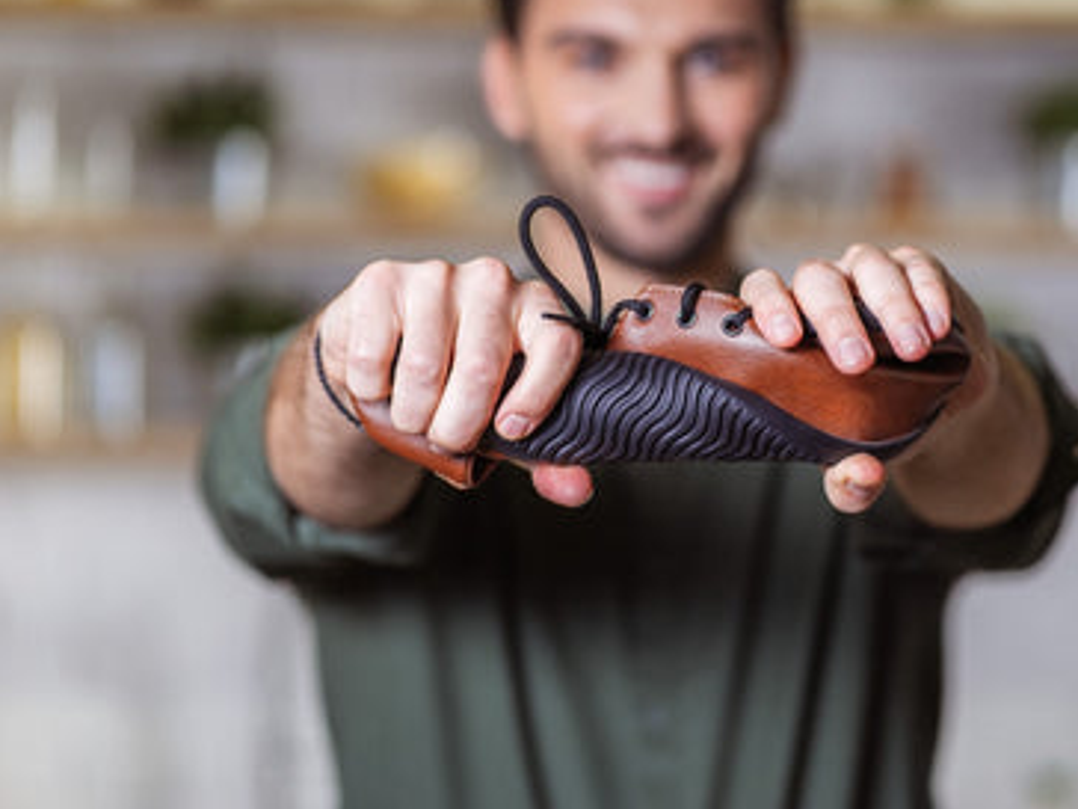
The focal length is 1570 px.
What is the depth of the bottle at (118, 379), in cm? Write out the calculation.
Edges: (113, 318), (117, 440)
Actual span ≈ 24.0 cm
Apparent span = √((117 − 113)² + (440 − 318)²) = 122 px
Depth = focal length × actual span ÷ apparent span = 1570 × 24.0 ÷ 122 = 308.9 cm
